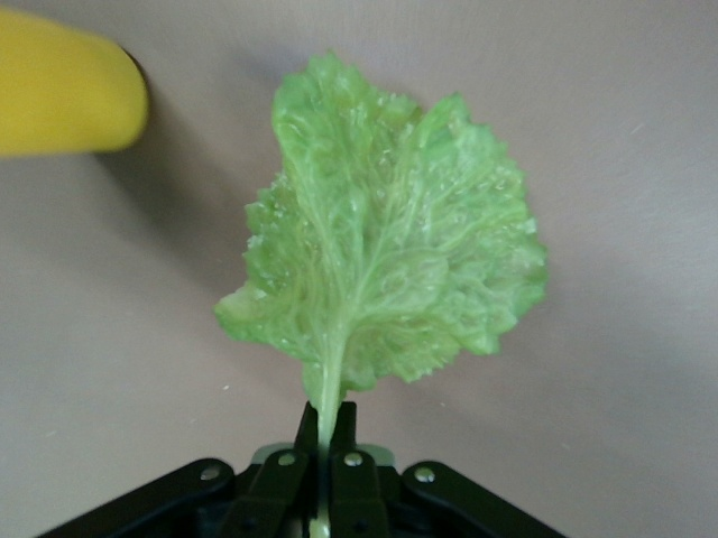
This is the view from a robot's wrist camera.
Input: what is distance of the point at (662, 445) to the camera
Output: Seen from the camera, the point at (662, 445) lies at a depth of 20.1 cm.
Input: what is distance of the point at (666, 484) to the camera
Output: Seen from the camera, the point at (666, 484) lies at a depth of 20.7 cm.
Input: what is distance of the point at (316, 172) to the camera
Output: Seen from the camera, the point at (316, 172) lies at a depth of 13.9 cm.
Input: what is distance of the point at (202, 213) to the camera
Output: Seen from the camera, the point at (202, 213) lies at a depth of 20.2 cm.
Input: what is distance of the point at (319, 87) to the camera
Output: Seen from the camera, the point at (319, 87) lies at a depth of 14.6 cm.
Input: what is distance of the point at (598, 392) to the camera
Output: Seen from the camera, the point at (598, 392) lies at a depth of 19.8 cm.
